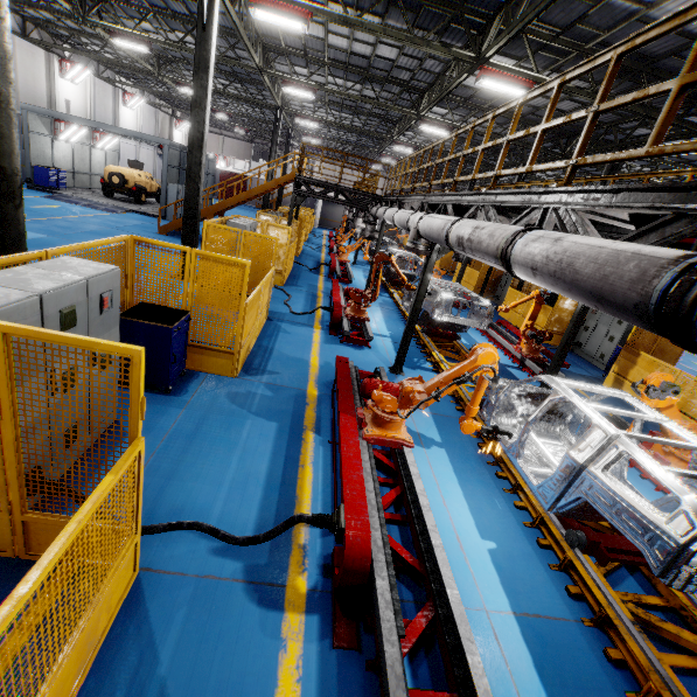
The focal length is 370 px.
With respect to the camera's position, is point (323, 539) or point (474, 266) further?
point (474, 266)

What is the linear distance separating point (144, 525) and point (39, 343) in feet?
6.68

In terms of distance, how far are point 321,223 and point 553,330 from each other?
37.3 metres

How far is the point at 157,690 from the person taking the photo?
8.88 ft

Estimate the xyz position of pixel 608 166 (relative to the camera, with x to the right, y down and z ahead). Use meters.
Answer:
(10.59, -7.40, 15.29)

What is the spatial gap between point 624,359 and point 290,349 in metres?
10.4

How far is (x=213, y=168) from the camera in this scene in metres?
30.6

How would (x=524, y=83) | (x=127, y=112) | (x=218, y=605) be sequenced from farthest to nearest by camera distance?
1. (x=127, y=112)
2. (x=524, y=83)
3. (x=218, y=605)

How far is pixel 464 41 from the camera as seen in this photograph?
481 inches

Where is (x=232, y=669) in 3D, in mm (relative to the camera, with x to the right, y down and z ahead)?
(-908, 2521, 2932)

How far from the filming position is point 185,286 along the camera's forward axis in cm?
644

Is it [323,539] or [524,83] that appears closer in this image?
[323,539]

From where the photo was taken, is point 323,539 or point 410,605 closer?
point 410,605

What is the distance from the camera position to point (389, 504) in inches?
191

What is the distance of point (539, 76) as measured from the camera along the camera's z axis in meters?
11.0

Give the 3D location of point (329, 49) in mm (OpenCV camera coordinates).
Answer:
(-787, -12472, 15542)

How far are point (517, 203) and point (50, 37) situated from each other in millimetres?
33743

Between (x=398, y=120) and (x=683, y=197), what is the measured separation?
25.0 m

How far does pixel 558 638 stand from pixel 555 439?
3.89 meters

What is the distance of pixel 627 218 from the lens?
4.26m

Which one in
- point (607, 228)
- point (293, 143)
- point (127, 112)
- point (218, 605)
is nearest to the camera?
point (218, 605)

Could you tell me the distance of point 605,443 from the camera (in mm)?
4331

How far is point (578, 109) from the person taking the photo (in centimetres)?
1524
